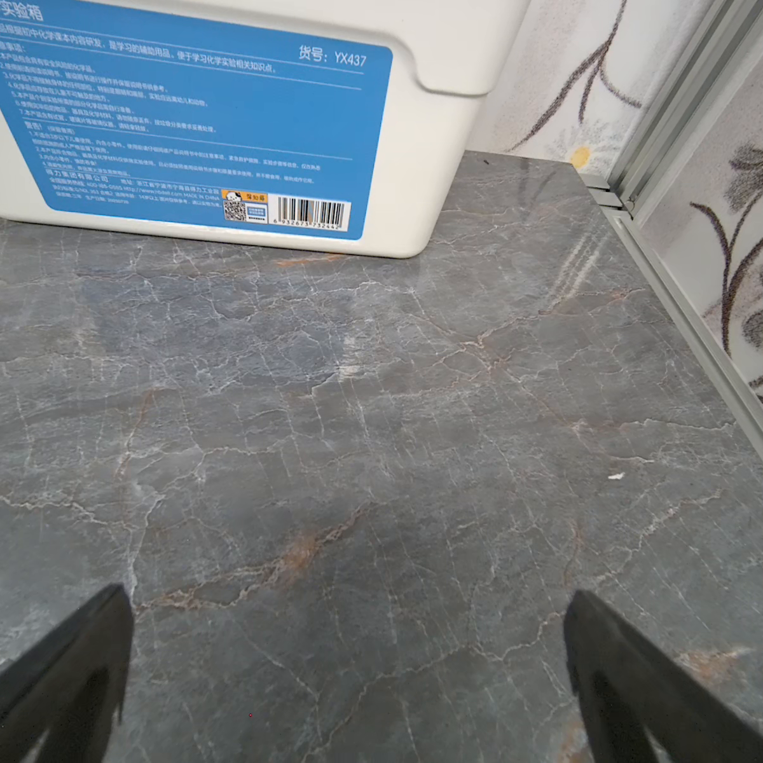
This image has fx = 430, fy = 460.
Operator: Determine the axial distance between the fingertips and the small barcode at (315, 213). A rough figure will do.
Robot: 20 centimetres
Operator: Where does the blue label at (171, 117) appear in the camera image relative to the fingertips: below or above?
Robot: Above
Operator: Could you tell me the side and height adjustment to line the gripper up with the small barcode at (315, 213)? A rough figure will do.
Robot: Left: 2 centimetres / up: 5 centimetres
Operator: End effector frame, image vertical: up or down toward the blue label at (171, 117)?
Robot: Up
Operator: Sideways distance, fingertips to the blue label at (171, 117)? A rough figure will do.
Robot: Left: 8 centimetres
